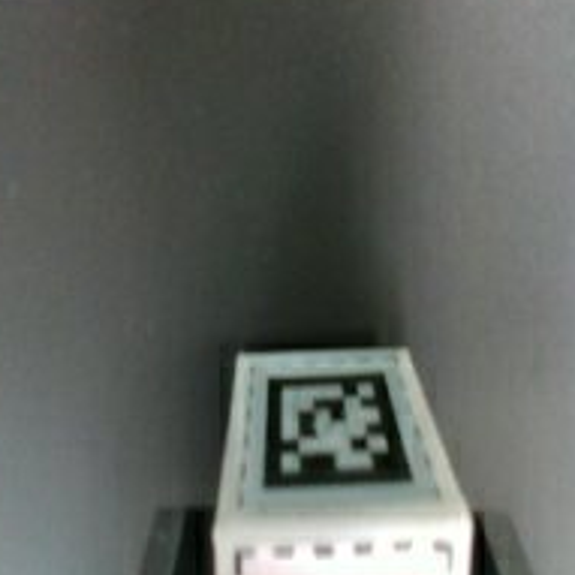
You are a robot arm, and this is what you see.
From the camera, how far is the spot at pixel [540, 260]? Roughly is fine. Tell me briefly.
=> Depth: 9 cm.
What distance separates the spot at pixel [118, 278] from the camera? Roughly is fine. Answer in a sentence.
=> The camera is 9 cm from the spot at pixel [118, 278].
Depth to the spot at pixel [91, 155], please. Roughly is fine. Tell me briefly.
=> About 8 cm.
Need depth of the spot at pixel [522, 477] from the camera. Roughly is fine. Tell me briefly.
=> 9 cm from the camera.
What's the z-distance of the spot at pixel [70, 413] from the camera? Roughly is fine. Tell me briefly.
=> Close to 9 cm.
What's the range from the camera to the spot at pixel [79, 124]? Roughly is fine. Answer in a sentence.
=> That's 8 cm.
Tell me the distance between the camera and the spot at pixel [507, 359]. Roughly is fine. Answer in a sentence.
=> The spot at pixel [507, 359] sits about 9 cm away.
